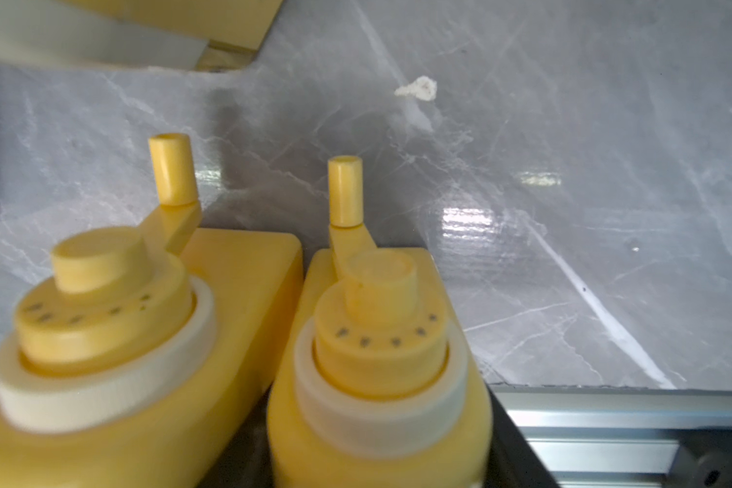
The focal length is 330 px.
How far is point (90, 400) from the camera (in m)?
0.05
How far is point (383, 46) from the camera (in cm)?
11.0
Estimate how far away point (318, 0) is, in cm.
10.6
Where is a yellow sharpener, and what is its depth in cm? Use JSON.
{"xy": [133, 366], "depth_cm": 5.7}
